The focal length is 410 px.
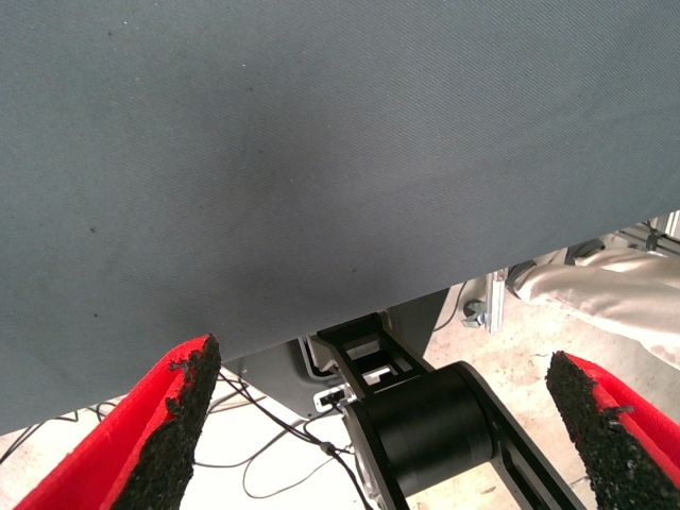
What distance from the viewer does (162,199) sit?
0.520ft

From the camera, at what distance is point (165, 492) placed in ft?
0.23

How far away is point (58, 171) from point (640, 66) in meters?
0.26

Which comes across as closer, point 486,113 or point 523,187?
point 486,113

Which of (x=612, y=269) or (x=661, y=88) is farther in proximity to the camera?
(x=612, y=269)

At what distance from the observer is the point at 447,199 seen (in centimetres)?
19.9

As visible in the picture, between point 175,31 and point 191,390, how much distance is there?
120 millimetres

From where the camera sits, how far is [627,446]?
0.07m

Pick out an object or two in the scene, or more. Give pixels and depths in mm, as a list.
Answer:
- black stand [425,425]: 465 mm

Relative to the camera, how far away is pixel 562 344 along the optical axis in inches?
67.15

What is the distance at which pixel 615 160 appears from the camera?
22.1 cm

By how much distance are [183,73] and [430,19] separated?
0.319 ft

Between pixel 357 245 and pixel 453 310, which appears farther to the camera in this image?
pixel 453 310

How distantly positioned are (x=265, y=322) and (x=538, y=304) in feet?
4.73

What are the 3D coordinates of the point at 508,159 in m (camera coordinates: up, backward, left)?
(0.048, -0.200, -0.078)

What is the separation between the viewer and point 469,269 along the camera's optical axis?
220 mm

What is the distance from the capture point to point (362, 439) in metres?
0.46

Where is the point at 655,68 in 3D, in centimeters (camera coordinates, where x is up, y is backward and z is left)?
(9.5, -20.5, -15.4)
